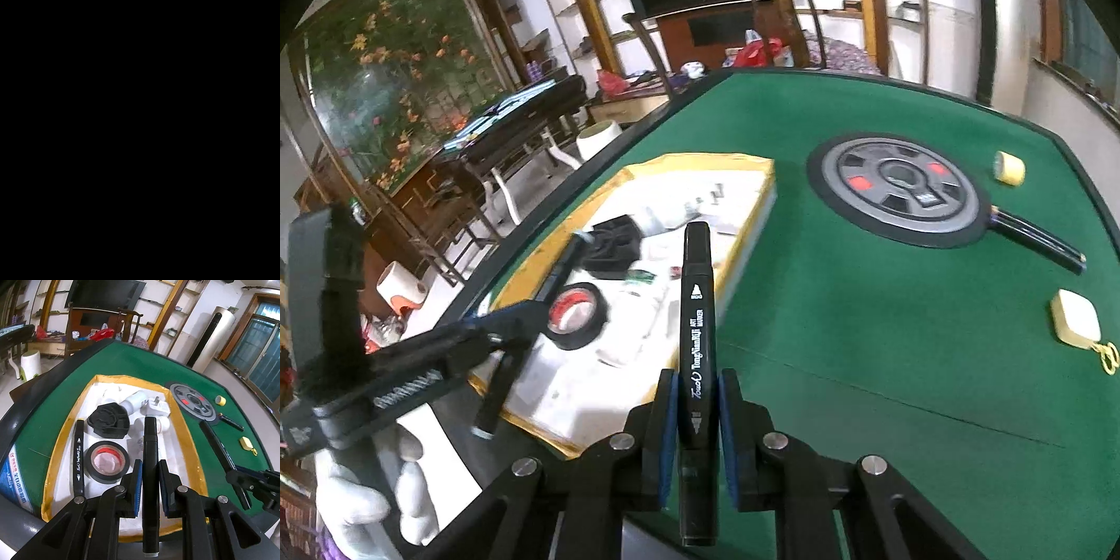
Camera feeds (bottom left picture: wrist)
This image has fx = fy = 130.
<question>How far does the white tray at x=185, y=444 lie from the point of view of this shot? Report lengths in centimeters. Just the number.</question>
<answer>21.0</answer>
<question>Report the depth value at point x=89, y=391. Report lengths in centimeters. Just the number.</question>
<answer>25.1</answer>
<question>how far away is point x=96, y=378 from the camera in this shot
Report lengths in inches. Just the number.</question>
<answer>10.9</answer>
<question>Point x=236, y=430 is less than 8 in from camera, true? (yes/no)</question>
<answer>No</answer>
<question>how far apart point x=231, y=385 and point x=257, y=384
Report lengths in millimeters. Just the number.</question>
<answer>381</answer>
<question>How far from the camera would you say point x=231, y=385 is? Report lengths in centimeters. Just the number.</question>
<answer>143.6</answer>
